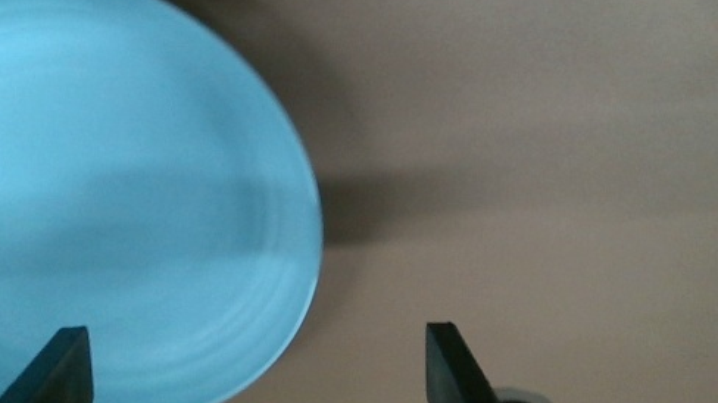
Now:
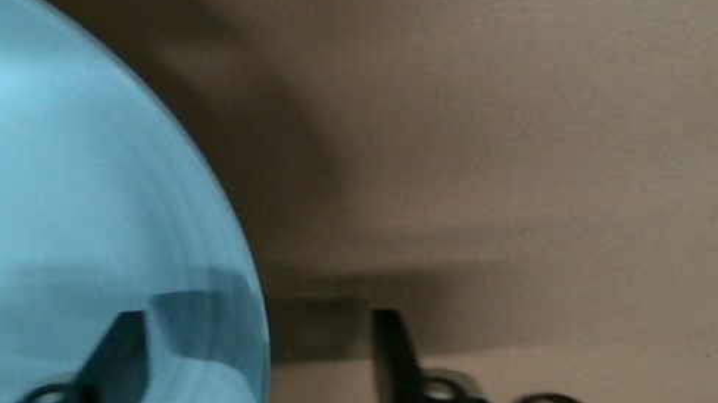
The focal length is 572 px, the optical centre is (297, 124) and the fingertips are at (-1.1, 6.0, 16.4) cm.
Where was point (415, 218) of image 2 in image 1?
[412, 132]
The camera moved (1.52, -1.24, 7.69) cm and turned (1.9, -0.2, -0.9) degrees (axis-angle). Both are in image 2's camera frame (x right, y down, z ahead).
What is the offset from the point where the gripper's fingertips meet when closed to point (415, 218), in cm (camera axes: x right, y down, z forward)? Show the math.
Same point in image 1: (412, 132)
Lens distortion: small
Corrected for the turn = (412, 132) rotated by (-1.9, 0.2, 0.9) degrees = (414, 153)
Disparity in y = 153 - 218 = -65 px
Pixels from centre = 153 - 124 = 29 px
Depth = (focal length * move down - pixels from centre * move ahead) / disparity = (572 * (-1.24) - 29 * 7.69) / (-65) = (-709.28 - 223.01) / (-65) = -932.29 / (-65) = 14.3 cm
Right of the camera = (x - centre x) * depth / focal length = (415 - 297) * 14.3 / 572 = 3.0 cm
Down from the camera = (y - centre y) * depth / focal length = (218 - 124) * 14.3 / 572 = 2.4 cm
Offset = (right, down, depth) - fingertips = (3.0, 2.4, 14.3) - (-1.1, 6.0, 16.4) = (4.1, -3.6, -2.1) cm
Between the fingers? no
